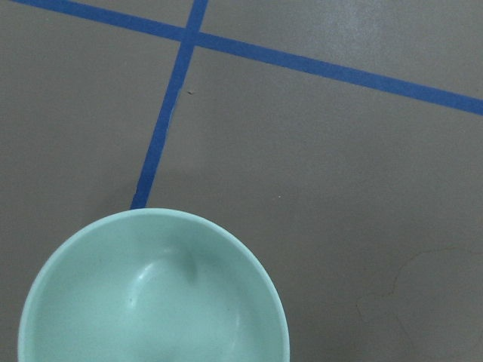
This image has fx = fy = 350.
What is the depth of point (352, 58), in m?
0.23
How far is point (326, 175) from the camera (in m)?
0.23
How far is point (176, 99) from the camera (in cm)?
23.9
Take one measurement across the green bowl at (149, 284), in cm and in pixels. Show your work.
Real span ≈ 12.1 cm
Opposite edges: (32, 285), (272, 285)
Span in pixels = 272 - 32 = 240 px
